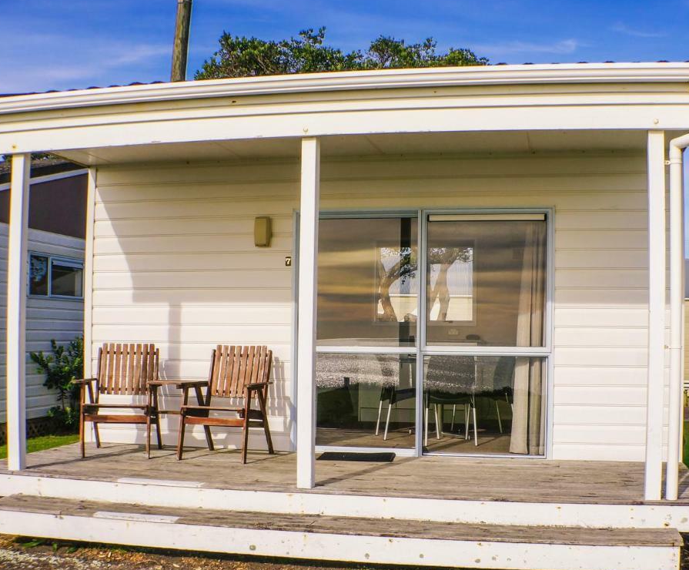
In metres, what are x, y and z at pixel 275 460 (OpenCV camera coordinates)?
(-0.53, 1.34, 5.68)

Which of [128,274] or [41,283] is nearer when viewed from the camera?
[128,274]

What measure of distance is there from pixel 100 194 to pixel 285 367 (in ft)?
7.57

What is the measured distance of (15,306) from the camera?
5.25 m

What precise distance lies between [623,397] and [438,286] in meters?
1.64

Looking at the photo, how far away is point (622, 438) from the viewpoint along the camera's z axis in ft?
18.5

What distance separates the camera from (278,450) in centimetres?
612

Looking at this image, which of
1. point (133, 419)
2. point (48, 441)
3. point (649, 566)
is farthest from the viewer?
point (48, 441)

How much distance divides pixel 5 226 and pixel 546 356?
278 inches

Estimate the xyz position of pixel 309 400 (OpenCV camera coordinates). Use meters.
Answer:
(-0.22, 0.73, 4.67)

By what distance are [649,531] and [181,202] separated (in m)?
4.38

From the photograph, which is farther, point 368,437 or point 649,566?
point 368,437

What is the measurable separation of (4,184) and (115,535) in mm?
6290

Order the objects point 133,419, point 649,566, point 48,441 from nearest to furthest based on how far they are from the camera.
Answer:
point 649,566 → point 133,419 → point 48,441

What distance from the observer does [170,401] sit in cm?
644

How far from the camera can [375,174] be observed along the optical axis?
6.00m

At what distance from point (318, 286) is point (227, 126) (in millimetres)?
1668

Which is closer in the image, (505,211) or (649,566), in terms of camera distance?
(649,566)

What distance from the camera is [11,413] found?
525 cm

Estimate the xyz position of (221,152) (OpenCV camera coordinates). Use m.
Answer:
(-0.99, -1.07, 5.98)

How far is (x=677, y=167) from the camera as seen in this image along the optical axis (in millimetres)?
4672

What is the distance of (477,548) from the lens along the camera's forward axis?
13.5ft

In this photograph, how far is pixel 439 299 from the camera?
588cm
